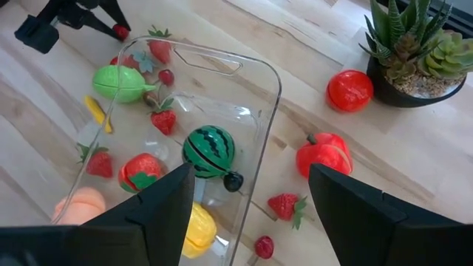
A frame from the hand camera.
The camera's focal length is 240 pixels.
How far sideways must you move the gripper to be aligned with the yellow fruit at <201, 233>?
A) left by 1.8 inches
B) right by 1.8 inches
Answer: A) left by 1.8 inches
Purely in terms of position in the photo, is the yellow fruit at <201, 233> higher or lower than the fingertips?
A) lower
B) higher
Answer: A) lower
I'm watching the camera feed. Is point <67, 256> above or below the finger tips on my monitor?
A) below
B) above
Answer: A) below
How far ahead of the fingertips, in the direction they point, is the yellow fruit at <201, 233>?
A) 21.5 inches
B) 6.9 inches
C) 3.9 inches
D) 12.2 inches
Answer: C) 3.9 inches
